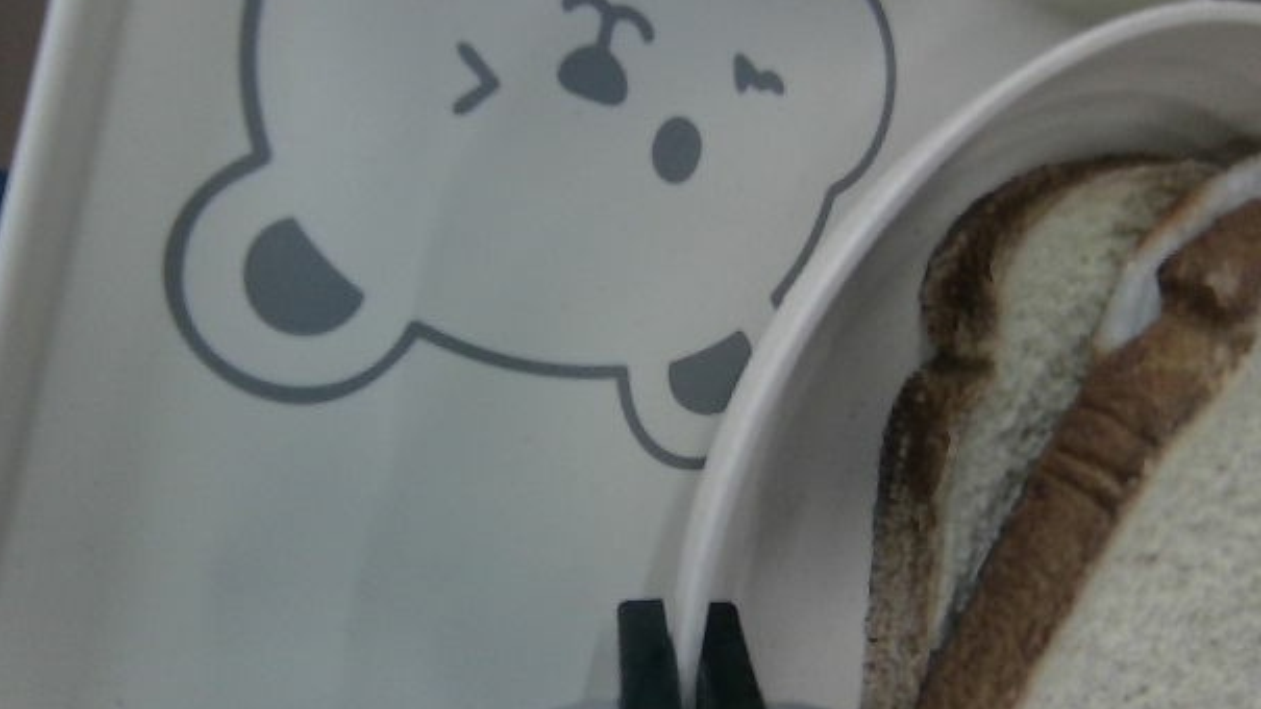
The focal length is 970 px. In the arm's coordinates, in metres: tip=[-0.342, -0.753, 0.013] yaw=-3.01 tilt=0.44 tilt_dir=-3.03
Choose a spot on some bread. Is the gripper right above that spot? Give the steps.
Bread: pixel (1022, 274)
Going straight down, the gripper lands at: (640, 636)
Gap right in the picture ≈ 0.047 m
Gap up in the picture ≈ 0.063 m
Picture right, in the arm's axes = (cos(yaw), sin(yaw)) = (cos(-3.01), sin(-3.01)) = (-0.991, -0.131)
Picture up, in the arm's axes = (-sin(yaw), cos(yaw)) = (0.131, -0.991)
Move = gap right · picture right + gap up · picture up = 0.047 · (-0.991, -0.131) + 0.063 · (0.131, -0.991) = (-0.038, -0.069) m
New position = tip + move = (-0.342, -0.753) + (-0.038, -0.069) = (-0.380, -0.822) m
Distance to move = √((-0.038)² + (-0.069)²) = 0.079 m
Lined up (within 0.02 m)? 0.079 ≥ 0.02, so no
